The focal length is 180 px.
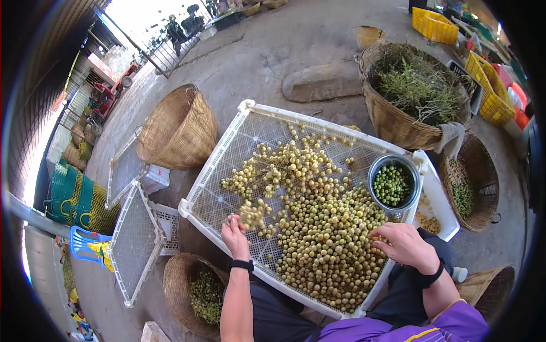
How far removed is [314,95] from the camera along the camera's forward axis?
107.4cm

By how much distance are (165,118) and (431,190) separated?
1871mm

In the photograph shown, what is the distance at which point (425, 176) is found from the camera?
0.627 meters

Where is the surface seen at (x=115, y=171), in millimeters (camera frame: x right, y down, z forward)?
(-1718, 24, 1317)

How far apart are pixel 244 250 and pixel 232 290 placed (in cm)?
11.2

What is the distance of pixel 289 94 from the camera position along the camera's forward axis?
1145mm

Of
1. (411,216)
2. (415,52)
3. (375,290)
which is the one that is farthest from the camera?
(415,52)

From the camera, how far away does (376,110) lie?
0.592 m

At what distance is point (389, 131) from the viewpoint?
607 mm

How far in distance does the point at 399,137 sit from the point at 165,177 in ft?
5.409

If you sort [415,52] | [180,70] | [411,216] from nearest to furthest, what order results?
[411,216] → [415,52] → [180,70]

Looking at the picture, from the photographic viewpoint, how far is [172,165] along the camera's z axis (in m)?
0.960

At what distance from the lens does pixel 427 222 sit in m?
0.573

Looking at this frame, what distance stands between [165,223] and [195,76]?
185.0cm

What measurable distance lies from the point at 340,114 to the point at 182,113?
120.4 centimetres

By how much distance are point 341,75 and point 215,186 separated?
1075 millimetres

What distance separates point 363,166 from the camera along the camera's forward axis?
0.552m

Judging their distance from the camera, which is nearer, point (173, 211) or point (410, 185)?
point (410, 185)

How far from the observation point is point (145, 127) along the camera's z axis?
107.3 cm

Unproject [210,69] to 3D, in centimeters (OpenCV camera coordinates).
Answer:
(-78.6, -125.2, 182.8)

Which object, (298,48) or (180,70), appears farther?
(180,70)

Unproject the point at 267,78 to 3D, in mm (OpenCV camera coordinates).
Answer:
(-51, -769, 1338)

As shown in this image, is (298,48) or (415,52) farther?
(298,48)
